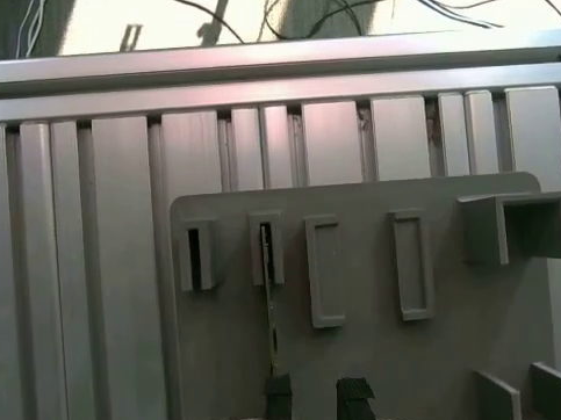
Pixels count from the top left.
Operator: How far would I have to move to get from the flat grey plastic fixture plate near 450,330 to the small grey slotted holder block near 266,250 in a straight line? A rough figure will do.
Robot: 4 inches.
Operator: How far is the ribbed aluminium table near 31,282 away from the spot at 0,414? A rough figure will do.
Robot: 3 inches.
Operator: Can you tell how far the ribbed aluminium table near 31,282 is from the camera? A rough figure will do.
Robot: 10 inches.
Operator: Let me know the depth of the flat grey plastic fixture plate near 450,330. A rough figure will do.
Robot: 10 inches.
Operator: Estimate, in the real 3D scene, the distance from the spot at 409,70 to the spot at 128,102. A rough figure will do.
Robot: 6 inches.
